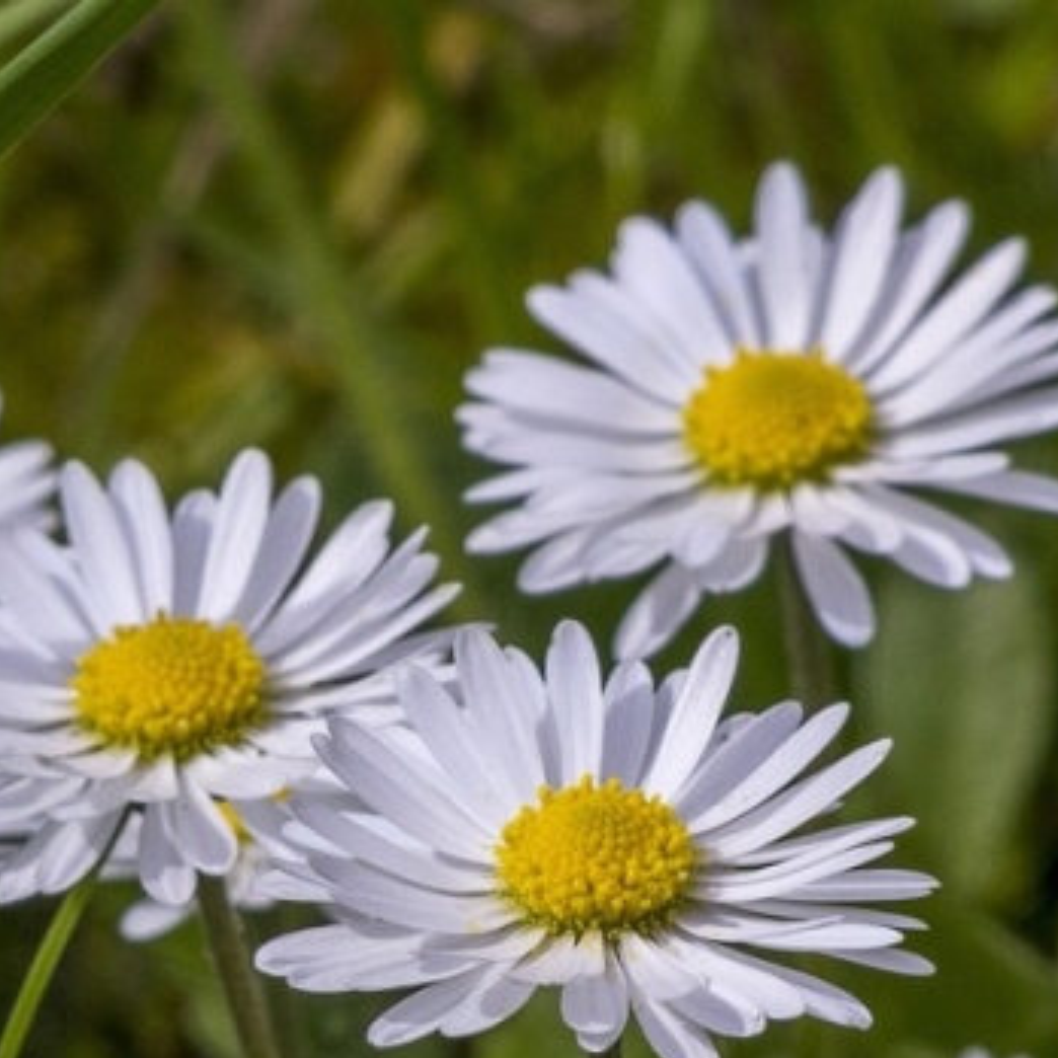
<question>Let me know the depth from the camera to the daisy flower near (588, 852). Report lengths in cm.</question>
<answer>16.2</answer>
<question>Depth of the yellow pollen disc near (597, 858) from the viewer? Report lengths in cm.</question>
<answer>16.2</answer>
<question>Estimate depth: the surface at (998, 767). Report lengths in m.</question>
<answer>0.267</answer>
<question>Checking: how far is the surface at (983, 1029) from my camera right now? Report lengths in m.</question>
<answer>0.243</answer>
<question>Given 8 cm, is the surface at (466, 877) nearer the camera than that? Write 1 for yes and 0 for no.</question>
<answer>0</answer>
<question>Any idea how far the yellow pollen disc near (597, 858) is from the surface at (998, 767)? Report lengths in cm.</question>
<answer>11.2</answer>
